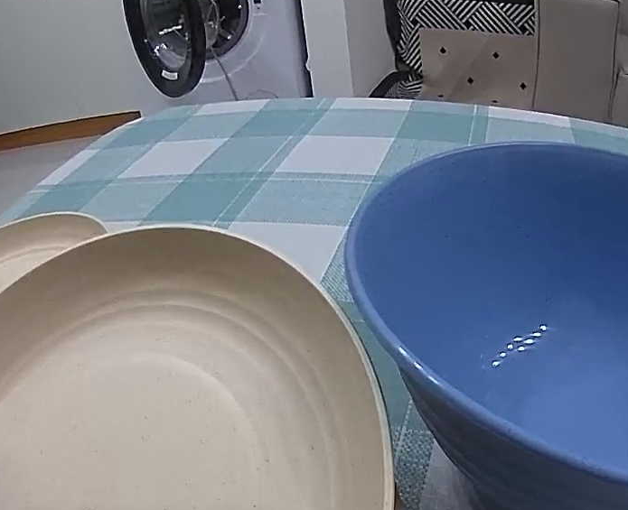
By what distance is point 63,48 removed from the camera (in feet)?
6.35

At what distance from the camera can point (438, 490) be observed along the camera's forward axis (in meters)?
0.18

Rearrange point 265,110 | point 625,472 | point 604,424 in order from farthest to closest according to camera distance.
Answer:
1. point 265,110
2. point 604,424
3. point 625,472

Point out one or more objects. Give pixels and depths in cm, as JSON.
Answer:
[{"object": "large blue bowl", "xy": [609, 360], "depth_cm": 19.8}]

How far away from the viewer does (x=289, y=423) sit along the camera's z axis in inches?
6.36

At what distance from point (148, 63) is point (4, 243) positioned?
147.0 centimetres

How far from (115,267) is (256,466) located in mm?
98

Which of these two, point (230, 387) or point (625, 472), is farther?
point (230, 387)

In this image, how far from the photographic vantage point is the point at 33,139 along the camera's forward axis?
2281 mm

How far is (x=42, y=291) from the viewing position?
204mm

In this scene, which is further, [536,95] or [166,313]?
[536,95]

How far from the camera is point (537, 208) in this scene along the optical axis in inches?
8.41

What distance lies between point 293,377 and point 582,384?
4.48 inches

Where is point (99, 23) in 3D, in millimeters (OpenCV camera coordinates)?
(-753, -903, 1816)

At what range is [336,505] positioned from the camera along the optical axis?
13.6 centimetres

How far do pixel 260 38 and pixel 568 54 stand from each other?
871 millimetres

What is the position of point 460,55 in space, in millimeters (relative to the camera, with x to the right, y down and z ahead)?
(518, -770, 1923)

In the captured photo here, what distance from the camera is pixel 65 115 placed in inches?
84.35
